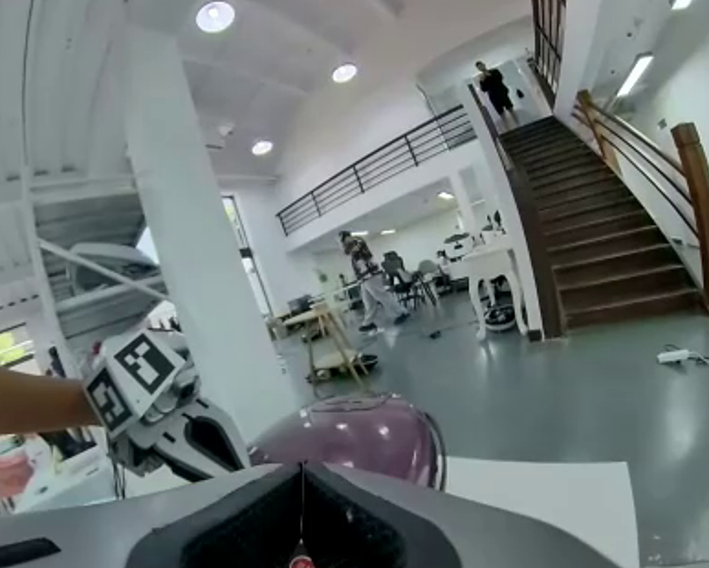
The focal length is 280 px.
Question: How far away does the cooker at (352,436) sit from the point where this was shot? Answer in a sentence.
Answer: Measured from the camera, the cooker at (352,436) is 28.4 cm away.

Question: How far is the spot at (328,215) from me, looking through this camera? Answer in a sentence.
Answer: The distance between the camera and the spot at (328,215) comes out to 708.6 cm.

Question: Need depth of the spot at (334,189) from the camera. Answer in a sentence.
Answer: The spot at (334,189) has a depth from the camera of 701.2 cm.

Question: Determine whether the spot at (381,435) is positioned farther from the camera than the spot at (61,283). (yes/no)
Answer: no

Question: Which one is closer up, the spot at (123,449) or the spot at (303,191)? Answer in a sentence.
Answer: Comparing the spot at (123,449) and the spot at (303,191), the smaller distance from the camera belongs to the spot at (123,449).

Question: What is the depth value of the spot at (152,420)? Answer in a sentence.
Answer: Relative to the camera, the spot at (152,420) sits at a depth of 19.2 cm.

